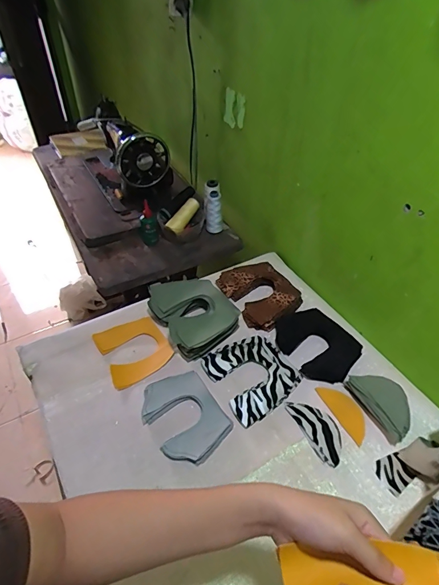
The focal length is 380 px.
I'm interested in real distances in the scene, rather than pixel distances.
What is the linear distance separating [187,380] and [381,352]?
1.251 feet

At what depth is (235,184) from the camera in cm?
102.8

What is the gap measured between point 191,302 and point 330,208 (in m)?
0.33

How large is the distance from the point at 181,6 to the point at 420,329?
2.808 feet

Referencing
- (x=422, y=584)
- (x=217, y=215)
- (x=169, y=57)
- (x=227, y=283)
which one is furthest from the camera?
(x=169, y=57)

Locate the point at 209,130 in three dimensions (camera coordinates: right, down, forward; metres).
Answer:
(-0.028, -0.451, 1.056)

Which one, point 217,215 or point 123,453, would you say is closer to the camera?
point 123,453

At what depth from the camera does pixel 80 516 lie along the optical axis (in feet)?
1.10

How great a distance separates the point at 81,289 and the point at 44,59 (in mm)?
1202

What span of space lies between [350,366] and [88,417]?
1.590 feet

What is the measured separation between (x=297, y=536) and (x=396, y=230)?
1.584ft

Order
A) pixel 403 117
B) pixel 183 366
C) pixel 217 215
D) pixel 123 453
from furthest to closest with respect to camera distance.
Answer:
pixel 217 215, pixel 183 366, pixel 123 453, pixel 403 117

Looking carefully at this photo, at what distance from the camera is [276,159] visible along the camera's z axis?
2.769 feet

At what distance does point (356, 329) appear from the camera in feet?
2.56

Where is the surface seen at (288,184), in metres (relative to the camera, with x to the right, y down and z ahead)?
(0.148, -0.233, 0.820)

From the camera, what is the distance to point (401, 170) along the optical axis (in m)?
0.58

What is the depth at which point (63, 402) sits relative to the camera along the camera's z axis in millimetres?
671

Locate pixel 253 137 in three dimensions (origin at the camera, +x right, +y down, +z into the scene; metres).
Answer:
(0.081, -0.369, 0.907)

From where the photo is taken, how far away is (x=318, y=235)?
0.78 meters

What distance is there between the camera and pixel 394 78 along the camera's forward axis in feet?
1.75

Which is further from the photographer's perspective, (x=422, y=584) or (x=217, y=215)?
(x=217, y=215)

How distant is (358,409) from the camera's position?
2.139ft

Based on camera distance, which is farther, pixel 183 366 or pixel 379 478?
pixel 183 366
